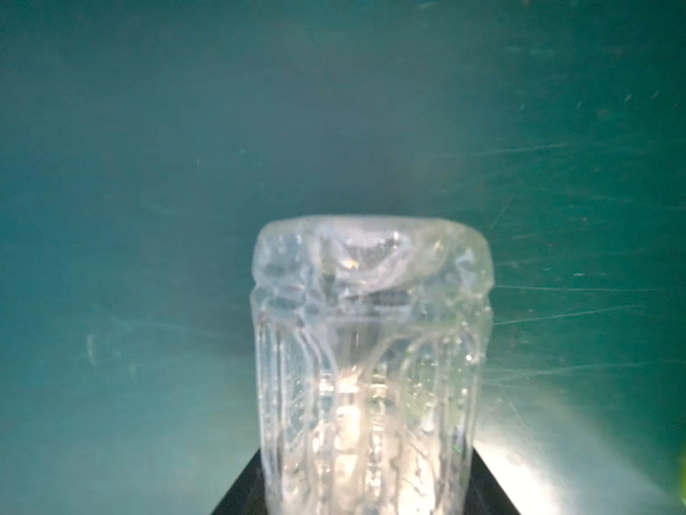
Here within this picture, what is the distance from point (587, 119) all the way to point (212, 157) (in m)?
0.14

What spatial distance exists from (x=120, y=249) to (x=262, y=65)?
0.296ft

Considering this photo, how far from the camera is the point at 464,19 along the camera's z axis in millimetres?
107

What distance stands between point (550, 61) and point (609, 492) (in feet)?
0.55

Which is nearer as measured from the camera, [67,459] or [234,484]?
[234,484]

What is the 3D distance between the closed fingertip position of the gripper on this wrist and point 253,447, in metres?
0.06

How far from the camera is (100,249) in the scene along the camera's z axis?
125mm

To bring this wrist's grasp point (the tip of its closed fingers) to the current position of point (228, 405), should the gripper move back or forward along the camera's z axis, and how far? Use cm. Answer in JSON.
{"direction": "forward", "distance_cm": 3.3}

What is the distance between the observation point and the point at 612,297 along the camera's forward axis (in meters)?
0.11

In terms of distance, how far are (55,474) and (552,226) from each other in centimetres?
23.9

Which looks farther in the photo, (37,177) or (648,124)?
(37,177)

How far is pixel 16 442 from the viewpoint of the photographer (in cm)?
13.4

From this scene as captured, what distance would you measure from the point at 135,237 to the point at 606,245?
0.19 metres

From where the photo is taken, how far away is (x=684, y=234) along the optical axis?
0.11 meters

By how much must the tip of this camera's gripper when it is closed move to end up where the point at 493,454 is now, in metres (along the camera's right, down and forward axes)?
(0.061, 0.024, 0.026)

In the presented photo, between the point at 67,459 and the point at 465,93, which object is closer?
the point at 465,93

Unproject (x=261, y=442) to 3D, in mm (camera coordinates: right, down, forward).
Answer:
(-33, 71, 117)

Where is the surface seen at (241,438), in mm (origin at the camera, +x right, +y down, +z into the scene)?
(-44, 75, 125)

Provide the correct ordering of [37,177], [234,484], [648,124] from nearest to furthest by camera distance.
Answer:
[234,484], [648,124], [37,177]

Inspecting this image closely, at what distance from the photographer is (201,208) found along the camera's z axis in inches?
4.73

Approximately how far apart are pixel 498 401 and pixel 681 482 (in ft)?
0.28

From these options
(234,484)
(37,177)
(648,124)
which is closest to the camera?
(234,484)

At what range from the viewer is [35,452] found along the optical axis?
0.13 meters

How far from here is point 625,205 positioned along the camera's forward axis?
10.7cm

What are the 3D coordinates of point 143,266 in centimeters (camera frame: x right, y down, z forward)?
(-8.2, 0.4, 12.4)

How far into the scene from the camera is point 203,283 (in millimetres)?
122

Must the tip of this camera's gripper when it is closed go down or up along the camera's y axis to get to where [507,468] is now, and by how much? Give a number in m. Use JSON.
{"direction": "down", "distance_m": 0.030}
